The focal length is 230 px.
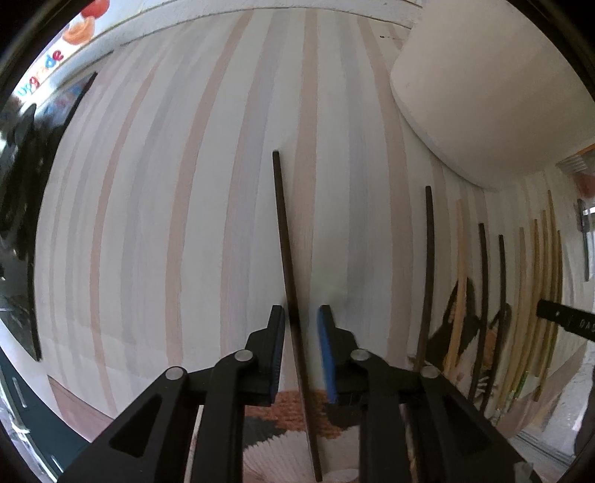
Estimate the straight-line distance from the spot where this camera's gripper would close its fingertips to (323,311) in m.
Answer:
0.028

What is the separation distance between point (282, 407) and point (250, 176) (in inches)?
4.99

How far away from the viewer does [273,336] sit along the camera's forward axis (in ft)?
0.286

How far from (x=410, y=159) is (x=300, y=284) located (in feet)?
0.328

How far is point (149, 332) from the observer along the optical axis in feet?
0.336

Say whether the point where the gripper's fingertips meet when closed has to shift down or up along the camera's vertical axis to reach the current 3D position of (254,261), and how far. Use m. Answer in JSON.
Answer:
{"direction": "up", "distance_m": 0.031}

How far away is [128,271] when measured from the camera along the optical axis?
0.106 metres

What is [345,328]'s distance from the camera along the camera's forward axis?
11.0 centimetres

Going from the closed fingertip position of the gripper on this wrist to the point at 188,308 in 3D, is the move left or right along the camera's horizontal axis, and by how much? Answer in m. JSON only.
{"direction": "left", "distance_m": 0.059}

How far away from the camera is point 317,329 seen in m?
0.108

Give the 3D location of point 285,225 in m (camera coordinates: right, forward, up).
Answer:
(-0.008, 0.112, 0.014)

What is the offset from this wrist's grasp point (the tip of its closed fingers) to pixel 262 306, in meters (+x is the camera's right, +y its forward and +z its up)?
(-0.019, -0.023, 0.009)

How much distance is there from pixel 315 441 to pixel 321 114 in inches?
7.79

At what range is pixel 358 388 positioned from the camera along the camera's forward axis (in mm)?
62

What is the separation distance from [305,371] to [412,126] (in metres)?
0.160

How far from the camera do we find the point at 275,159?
11.5 cm

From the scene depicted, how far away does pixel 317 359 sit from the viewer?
0.107m

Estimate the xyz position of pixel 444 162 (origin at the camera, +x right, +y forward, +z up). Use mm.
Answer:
(93, 119, 59)

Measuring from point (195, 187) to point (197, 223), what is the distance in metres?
0.021

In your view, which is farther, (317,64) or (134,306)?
(317,64)

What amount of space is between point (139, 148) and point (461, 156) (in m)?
0.213

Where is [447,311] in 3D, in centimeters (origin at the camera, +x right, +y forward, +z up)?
(8.7, 11.2, -3.5)

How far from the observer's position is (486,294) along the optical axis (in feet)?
0.377
